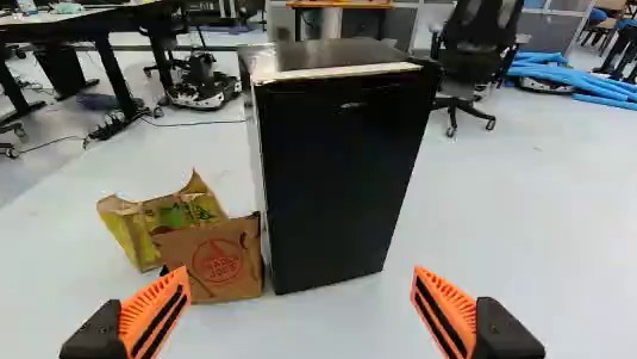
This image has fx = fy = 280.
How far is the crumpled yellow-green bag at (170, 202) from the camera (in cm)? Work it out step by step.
Physical span ≈ 42.6 cm
Endpoints: (117, 241), (202, 181)
Span in pixels = √((202 − 117)² + (241 − 181)²) = 104 px
Distance = focal length × physical span ÷ span in pixels = 280 × 42.6 ÷ 104 = 114.7 cm
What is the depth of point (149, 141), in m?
2.05
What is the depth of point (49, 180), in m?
1.69
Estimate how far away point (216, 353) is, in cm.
93.7
